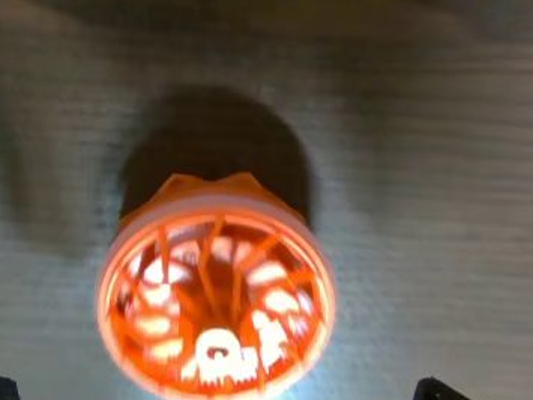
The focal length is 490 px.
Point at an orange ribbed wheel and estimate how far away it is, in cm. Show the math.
Location: (218, 293)
Edges: (125, 372), (302, 221)
Span in the image = √((302 - 125)² + (372 - 221)²) = 233 px
True span ≈ 5.1 cm
Depth = focal length · true span / span in the image = 490 · 5.1 / 233 = 10.7 cm
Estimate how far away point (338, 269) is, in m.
0.127
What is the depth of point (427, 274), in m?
0.128
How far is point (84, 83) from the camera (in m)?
0.105
